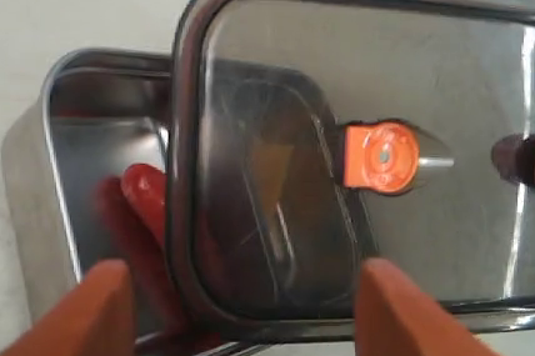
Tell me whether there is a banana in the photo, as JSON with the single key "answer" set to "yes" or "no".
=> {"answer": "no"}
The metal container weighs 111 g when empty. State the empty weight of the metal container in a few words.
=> 111 g
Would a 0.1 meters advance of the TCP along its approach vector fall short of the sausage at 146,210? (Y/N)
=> Y.
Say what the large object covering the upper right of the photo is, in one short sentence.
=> It is a see-through lid with a dark rim and an orange fitting.
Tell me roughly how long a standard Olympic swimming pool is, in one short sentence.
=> An Olympic swimming pool is 50 metres long.
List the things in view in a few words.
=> metal box, clear lid, orange fitting, long red object, gripper fingers
